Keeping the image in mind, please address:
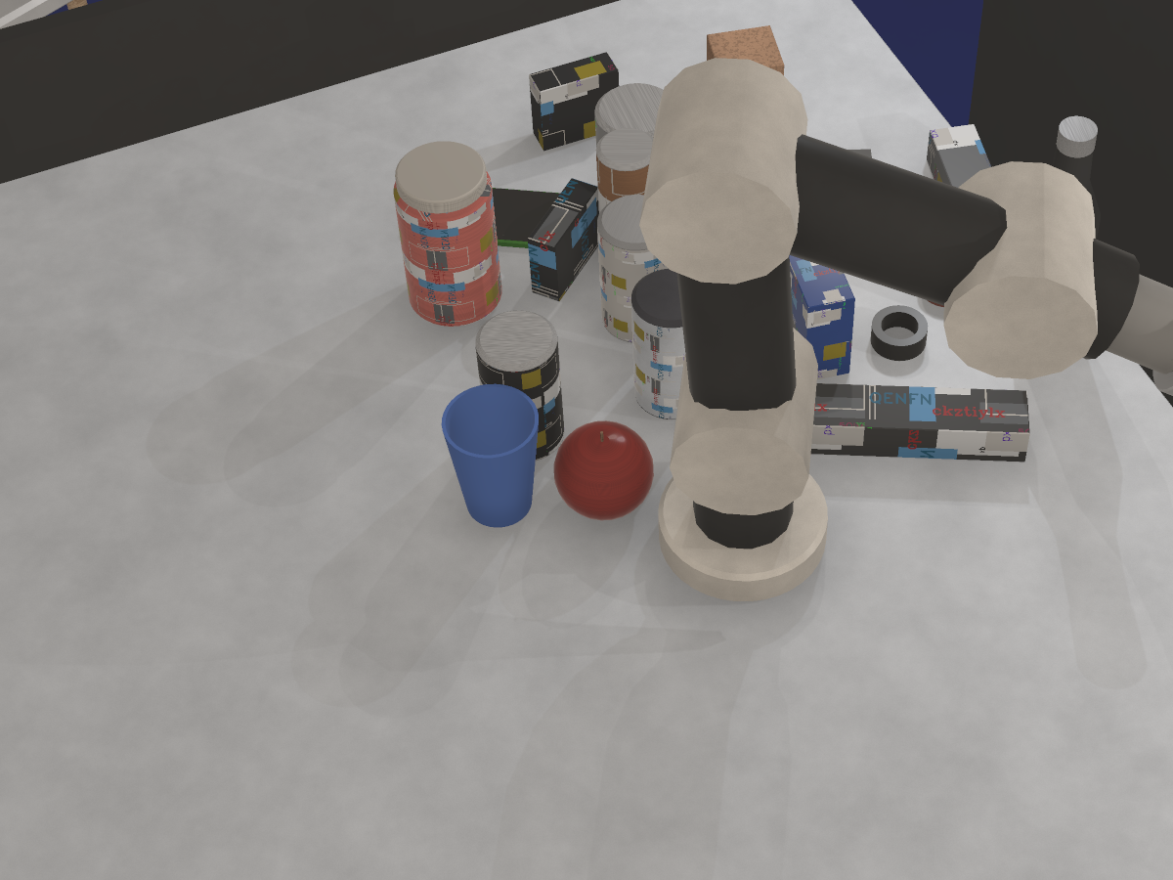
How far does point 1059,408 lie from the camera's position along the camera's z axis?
6.059 ft

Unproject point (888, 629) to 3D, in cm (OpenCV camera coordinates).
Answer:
(23.4, 14.7, 170.9)

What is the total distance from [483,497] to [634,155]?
334mm

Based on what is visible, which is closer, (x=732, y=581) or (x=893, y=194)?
(x=893, y=194)

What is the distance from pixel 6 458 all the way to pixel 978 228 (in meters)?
0.86

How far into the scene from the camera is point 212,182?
2068 mm

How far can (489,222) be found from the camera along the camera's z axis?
6.119 feet

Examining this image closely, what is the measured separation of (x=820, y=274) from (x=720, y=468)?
277mm

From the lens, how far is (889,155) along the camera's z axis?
2.05m

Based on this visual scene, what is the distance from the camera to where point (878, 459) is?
1.82 m

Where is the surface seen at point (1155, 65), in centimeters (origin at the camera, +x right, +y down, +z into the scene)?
(55.4, -36.5, 213.9)

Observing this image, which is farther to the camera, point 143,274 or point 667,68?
point 667,68

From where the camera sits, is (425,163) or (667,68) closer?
(425,163)

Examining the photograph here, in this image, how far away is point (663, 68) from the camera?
2.15 meters

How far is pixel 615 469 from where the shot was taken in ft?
5.70

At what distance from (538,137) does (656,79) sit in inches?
5.59

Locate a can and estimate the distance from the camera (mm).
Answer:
(525,368), 1740 mm

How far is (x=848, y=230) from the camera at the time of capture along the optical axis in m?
1.46
